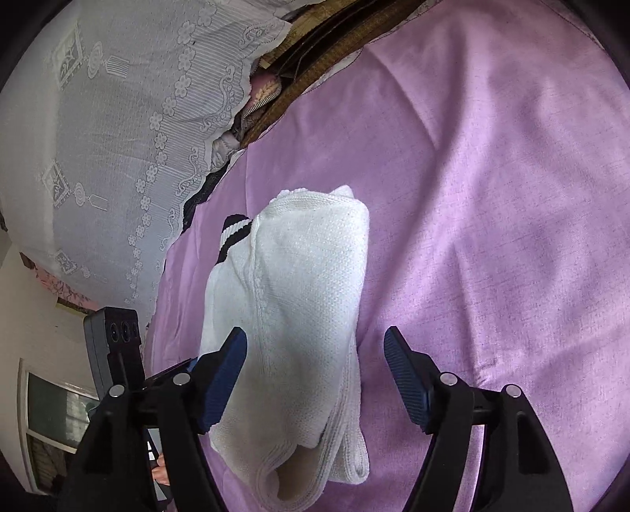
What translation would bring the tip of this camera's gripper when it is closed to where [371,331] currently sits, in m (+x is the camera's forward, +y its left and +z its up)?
(0.007, -0.031, -0.001)

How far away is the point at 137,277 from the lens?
2.550ft

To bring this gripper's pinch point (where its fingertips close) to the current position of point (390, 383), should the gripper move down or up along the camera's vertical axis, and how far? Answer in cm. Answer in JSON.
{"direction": "down", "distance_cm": 2.6}

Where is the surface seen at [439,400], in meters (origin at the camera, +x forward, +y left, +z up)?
(0.066, -0.042, -0.045)

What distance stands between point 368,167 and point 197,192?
56.6 centimetres

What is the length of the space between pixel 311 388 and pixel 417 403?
62 mm

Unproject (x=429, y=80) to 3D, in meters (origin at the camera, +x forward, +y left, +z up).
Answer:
(0.138, -0.092, 0.152)

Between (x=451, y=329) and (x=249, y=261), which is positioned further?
(x=249, y=261)

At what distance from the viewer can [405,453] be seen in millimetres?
92

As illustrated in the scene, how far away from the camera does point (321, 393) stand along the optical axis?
0.114 metres

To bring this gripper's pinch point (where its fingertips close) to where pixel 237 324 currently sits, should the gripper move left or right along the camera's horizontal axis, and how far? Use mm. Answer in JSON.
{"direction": "left", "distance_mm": 62}

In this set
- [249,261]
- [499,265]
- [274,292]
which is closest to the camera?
[499,265]

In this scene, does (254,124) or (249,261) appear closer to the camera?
(249,261)

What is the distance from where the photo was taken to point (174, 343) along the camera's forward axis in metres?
0.466

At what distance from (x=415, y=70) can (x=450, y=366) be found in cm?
22.9

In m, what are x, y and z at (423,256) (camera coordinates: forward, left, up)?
(0.122, -0.057, 0.006)

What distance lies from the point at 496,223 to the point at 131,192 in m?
0.795

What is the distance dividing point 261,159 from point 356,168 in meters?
0.201

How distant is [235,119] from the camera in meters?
0.439

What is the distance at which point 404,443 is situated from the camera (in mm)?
95

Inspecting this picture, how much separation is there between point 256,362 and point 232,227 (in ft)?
0.533

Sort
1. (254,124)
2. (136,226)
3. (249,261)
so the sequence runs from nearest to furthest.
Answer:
1. (249,261)
2. (254,124)
3. (136,226)

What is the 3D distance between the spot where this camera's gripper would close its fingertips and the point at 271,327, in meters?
0.031

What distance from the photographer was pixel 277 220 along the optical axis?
0.555 feet

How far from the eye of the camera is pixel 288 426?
0.116 m

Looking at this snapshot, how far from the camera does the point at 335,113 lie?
0.219 meters

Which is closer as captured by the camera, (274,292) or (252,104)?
(274,292)
